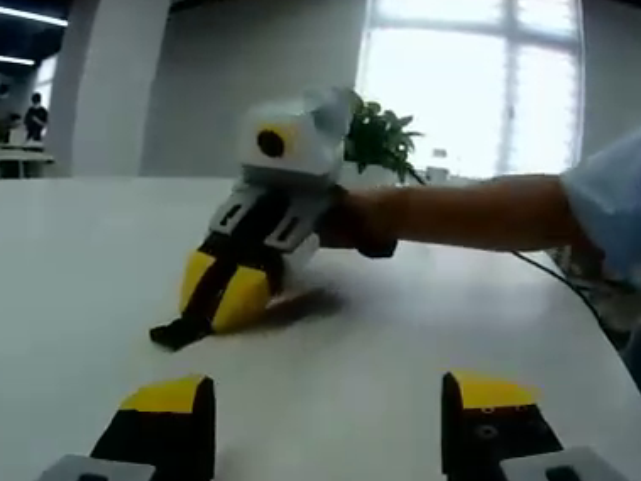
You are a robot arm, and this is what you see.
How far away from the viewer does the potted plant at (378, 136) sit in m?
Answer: 1.05 m
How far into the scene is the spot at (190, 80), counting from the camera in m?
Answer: 3.09 m
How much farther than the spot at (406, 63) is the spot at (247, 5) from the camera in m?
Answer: 0.48 m
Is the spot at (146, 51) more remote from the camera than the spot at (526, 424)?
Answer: Yes
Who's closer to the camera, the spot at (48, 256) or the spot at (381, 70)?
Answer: The spot at (48, 256)
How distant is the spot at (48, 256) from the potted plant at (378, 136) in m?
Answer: 0.95 m
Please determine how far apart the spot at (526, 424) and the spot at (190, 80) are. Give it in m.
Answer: 3.67 m
